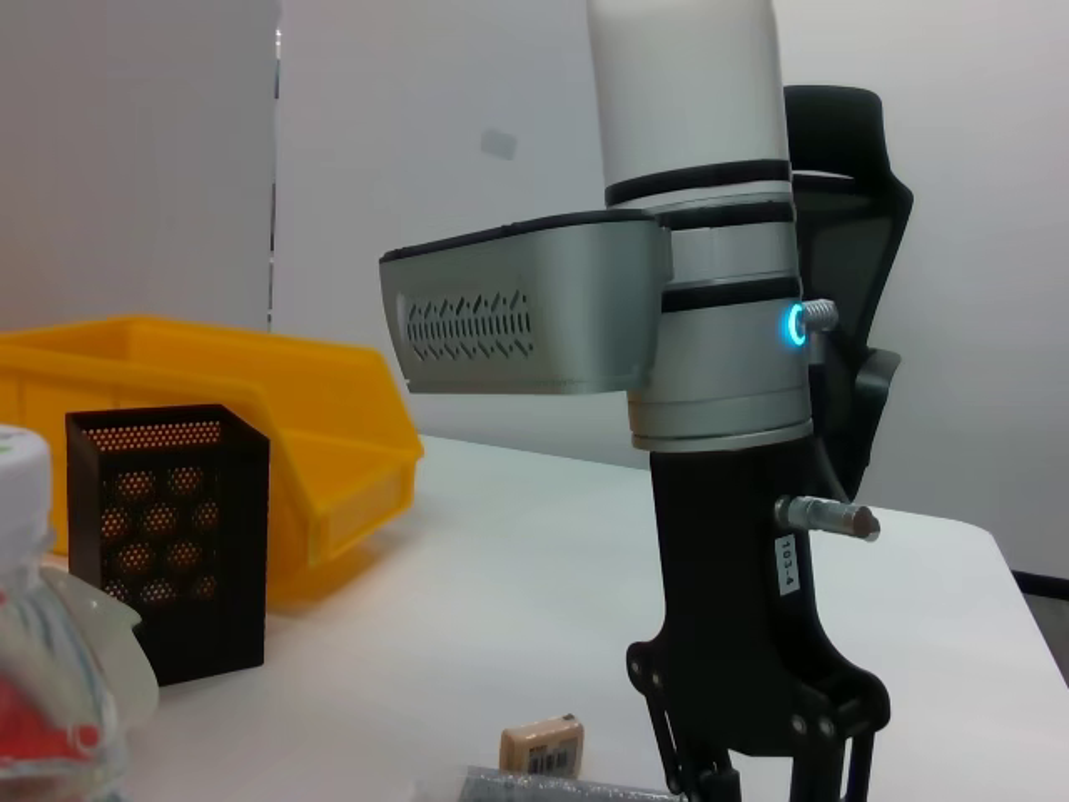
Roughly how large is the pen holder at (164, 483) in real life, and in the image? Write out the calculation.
Actual span ~ 12.9 cm
Opposite edges: (167, 408), (167, 684)
Span in the image = 684 - 408 = 276 px
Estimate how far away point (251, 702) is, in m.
0.44
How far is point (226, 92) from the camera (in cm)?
81.6
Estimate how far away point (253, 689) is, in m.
0.45
